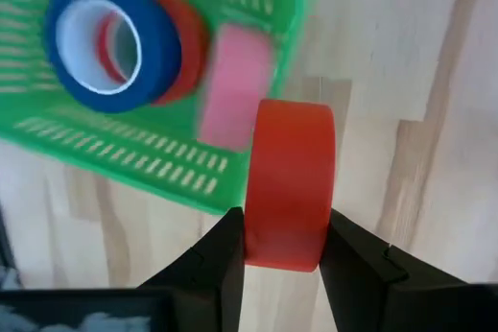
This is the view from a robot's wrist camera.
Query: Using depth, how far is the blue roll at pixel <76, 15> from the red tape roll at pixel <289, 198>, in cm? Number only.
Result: 14.8
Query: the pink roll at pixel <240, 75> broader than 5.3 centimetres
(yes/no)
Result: No
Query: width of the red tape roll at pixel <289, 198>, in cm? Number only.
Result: 2.3
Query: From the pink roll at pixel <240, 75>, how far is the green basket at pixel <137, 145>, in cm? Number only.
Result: 9.7
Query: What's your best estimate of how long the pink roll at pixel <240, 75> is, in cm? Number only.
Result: 6.0
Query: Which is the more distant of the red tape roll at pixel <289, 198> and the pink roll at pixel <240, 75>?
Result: pink roll
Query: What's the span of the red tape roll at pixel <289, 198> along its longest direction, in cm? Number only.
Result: 5.2
